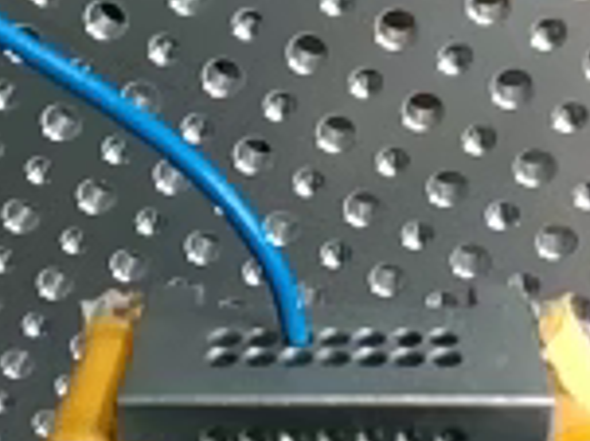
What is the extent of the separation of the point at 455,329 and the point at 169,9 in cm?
15.1

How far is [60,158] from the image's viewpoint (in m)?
0.274

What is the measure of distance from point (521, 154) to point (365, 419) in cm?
16.0

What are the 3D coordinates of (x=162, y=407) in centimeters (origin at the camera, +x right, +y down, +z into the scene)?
(-1.2, 1.7, 11.0)

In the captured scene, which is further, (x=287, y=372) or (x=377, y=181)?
(x=377, y=181)

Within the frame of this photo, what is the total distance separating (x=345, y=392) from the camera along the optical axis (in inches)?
4.29

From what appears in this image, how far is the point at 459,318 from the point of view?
12.1 cm

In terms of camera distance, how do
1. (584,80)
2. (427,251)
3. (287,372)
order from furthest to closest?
1. (427,251)
2. (584,80)
3. (287,372)

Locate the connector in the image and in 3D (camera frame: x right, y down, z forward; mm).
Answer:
[330, 372], at (3, 14, 112)

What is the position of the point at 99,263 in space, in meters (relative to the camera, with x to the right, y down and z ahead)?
(-0.048, 0.010, 0.288)

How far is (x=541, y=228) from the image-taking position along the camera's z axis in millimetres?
268

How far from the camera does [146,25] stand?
255 mm

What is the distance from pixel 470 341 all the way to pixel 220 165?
0.159m

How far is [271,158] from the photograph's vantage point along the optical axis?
268mm

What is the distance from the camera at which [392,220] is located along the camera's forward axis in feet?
0.891

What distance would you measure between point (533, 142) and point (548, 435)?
0.509 feet

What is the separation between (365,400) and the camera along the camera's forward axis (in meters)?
0.108

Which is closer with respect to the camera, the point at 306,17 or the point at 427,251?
the point at 306,17
